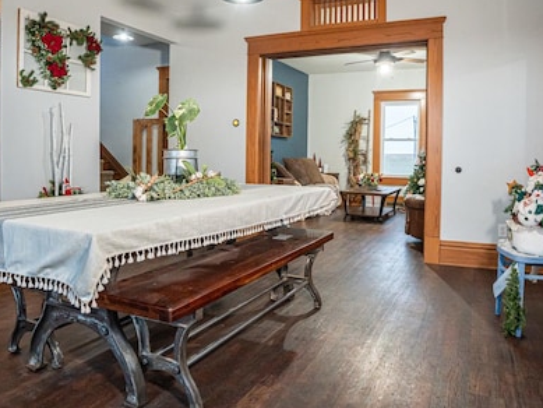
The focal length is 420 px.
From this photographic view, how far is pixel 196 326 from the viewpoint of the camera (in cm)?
251

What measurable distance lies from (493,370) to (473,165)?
2303 millimetres

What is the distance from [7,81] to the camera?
3.68 meters

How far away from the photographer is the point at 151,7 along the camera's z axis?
4902 mm

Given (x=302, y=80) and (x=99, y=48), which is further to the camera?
(x=302, y=80)

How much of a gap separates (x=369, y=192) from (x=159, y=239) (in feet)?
17.2

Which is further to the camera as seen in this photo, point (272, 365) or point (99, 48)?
point (99, 48)

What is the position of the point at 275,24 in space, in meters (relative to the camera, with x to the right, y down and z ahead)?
(0.06, -2.04, 4.65)

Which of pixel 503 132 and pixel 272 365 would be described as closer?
pixel 272 365

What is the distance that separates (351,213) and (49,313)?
18.1 ft

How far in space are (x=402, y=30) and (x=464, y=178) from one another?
5.20ft

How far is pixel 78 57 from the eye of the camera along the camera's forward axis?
4.22 metres

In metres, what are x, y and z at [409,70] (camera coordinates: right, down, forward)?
(2.69, -2.59, 7.82)

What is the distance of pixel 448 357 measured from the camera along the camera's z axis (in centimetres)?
220

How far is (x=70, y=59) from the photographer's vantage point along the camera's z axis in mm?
4159

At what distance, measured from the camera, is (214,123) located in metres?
5.17

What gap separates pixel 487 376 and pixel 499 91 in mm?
2726

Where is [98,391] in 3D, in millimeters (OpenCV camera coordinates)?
(-742, 806, 1977)

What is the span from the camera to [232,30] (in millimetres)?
4947

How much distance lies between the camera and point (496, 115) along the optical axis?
12.2 ft

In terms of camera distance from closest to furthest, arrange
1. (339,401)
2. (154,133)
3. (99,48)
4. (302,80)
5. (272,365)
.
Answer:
(339,401), (272,365), (99,48), (154,133), (302,80)

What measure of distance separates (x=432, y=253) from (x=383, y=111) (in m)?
4.83

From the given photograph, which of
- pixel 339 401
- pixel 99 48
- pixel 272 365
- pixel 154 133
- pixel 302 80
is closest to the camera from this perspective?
pixel 339 401
